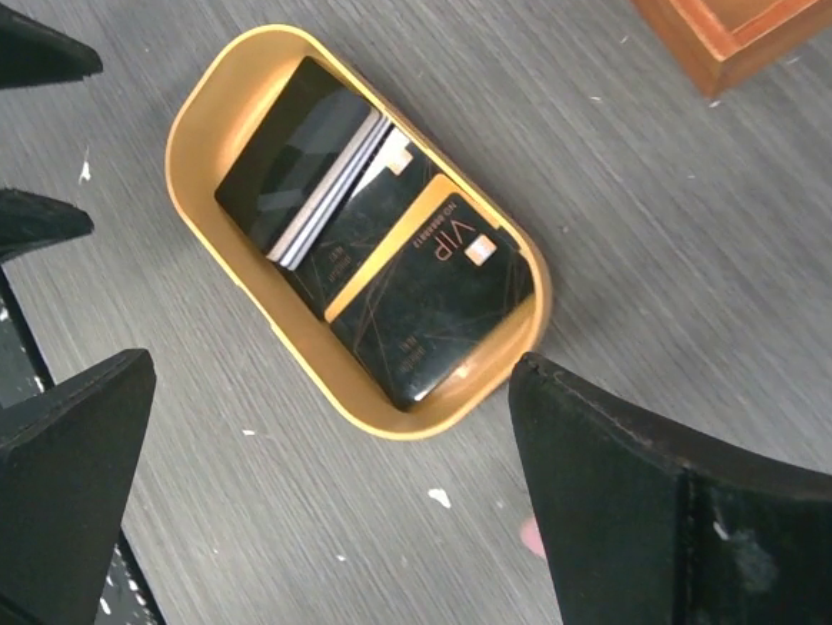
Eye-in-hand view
In an image editor, if I drag the glossy black card @ x=449, y=288 horizontally until it overlaps the gripper, which direction, right or left, do I drag? Return JSON.
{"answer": "left"}
After applying np.flipud to the image, which would appear lower, the glossy black card @ x=449, y=288 or the black credit card @ x=393, y=180? Return JSON.
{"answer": "the black credit card"}
Which side, right or left, should the arm veer to deliberately nudge the tray @ x=246, y=75? Return JSON.
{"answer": "left"}
